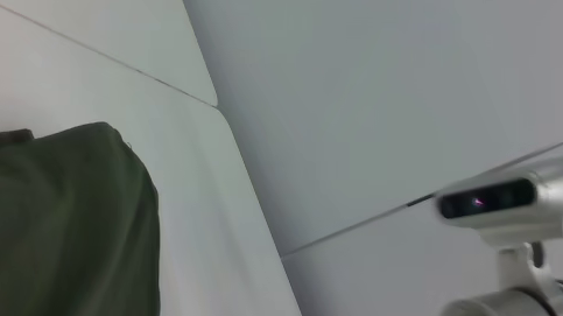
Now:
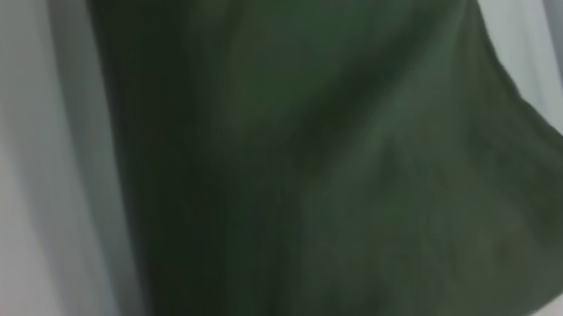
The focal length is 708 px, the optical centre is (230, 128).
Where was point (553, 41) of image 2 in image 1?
[267, 216]
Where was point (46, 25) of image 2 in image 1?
out of view
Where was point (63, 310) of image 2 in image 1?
out of view
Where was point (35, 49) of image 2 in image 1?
out of view
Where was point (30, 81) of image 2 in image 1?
out of view
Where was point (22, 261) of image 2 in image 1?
out of view
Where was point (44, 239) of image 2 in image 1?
out of view
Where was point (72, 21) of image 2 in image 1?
out of view
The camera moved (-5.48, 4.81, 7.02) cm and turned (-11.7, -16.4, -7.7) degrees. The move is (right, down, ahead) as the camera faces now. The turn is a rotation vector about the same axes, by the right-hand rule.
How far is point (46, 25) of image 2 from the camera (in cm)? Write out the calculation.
In image 1: out of view, so can't triangulate
Depth by eye ≈ 20.2 cm
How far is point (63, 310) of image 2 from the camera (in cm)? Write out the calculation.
In image 1: out of view, so can't triangulate
Depth by eye ≈ 18.8 cm
